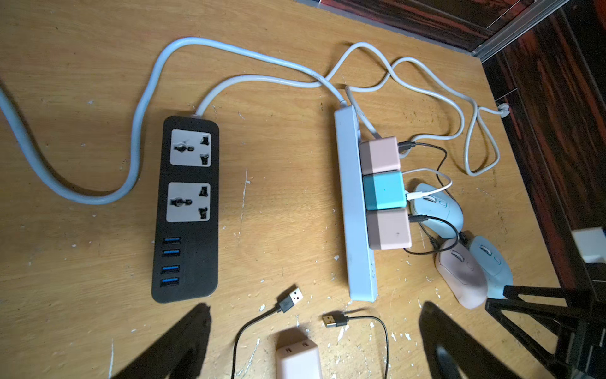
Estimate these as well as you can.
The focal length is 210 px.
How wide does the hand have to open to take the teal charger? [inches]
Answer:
1.7 inches
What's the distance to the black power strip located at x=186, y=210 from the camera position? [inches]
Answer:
7.3 inches
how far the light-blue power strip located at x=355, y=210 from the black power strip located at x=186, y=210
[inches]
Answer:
6.7 inches
